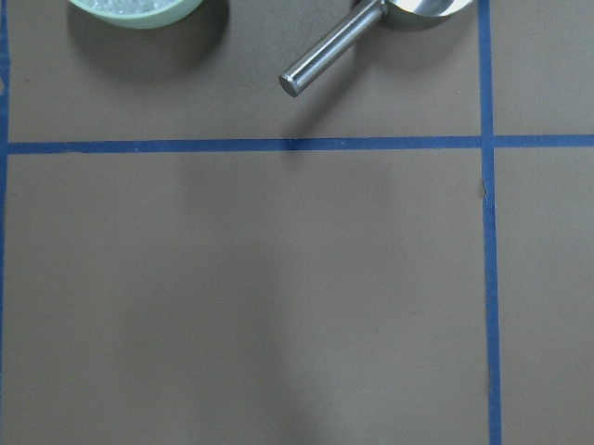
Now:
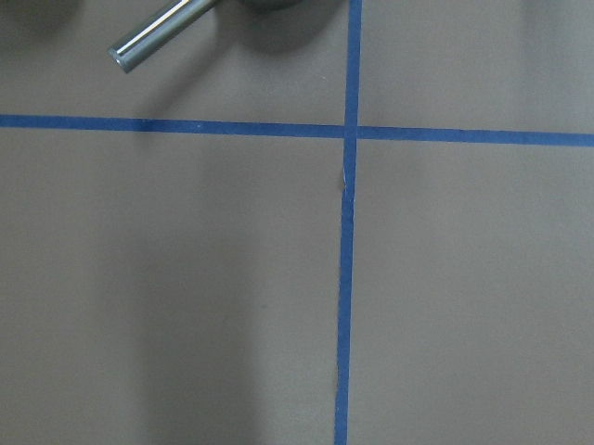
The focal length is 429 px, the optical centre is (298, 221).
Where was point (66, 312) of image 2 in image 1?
[225, 325]
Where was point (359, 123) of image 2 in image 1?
[495, 133]
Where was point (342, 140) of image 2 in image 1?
[479, 150]
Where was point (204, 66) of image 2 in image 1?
[345, 86]
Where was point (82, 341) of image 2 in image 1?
[241, 352]
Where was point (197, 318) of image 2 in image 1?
[350, 326]
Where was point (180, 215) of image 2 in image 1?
[329, 228]
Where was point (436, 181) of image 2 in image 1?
[572, 184]
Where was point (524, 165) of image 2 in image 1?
out of view
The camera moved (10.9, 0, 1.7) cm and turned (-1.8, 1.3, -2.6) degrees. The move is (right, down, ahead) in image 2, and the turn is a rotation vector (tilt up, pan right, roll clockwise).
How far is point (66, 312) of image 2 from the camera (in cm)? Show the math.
Match in image 1: (225, 325)
Lens distortion: small
Corrected for the turn = (225, 325) rotated by (1.8, -1.3, 2.6) degrees = (211, 308)
Disparity in x = 211 - 66 = 145 px
Pixels from centre = 211 - 298 = -87 px
Depth = (focal length × move right - pixels from centre × move ahead) / disparity = (429 × 10.9 - (-87) × 1.7) / 145 = (4676.1 - (-147.9)) / 145 = 4824 / 145 = 33.3 cm
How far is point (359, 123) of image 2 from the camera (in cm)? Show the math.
Match in image 1: (495, 133)
Lens distortion: small
Corrected for the turn = (495, 133) rotated by (1.8, -1.3, 2.6) degrees = (489, 129)
Disparity in x = 489 - 359 = 130 px
Pixels from centre = 489 - 298 = 191 px
Depth = (focal length × move right - pixels from centre × move ahead) / disparity = (429 × 10.9 - 191 × 1.7) / 130 = (4676.1 - 324.7) / 130 = 4351.4 / 130 = 33.5 cm
